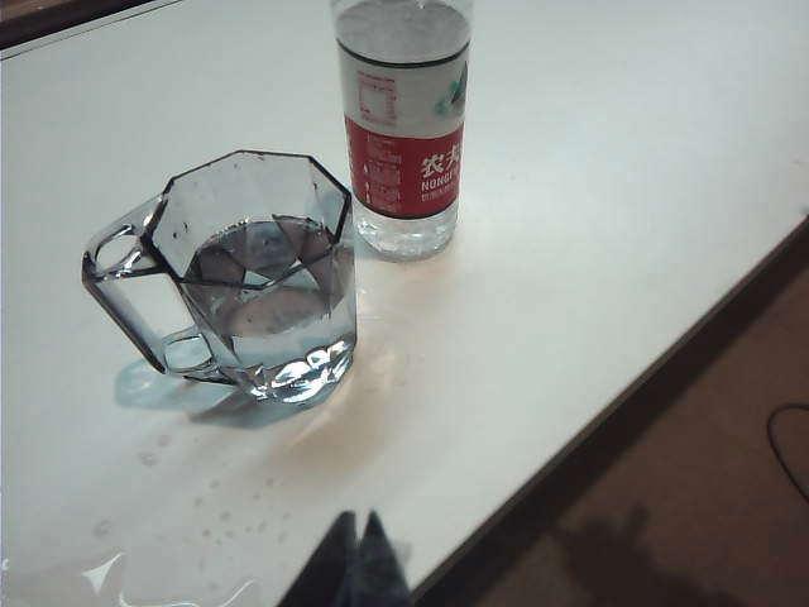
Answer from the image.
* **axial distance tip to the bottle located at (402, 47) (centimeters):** 22
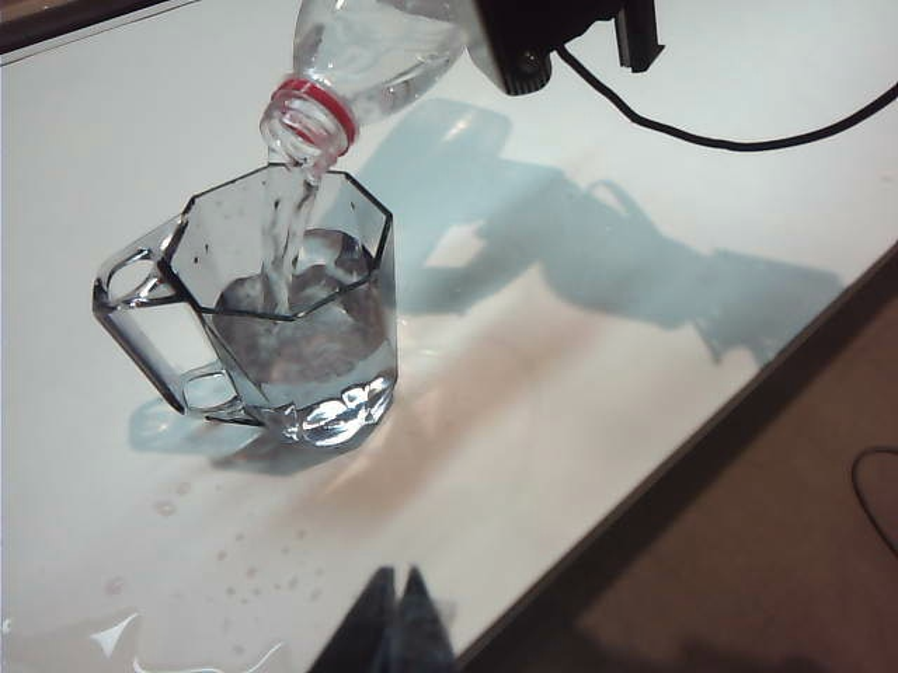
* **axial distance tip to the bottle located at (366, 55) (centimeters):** 20
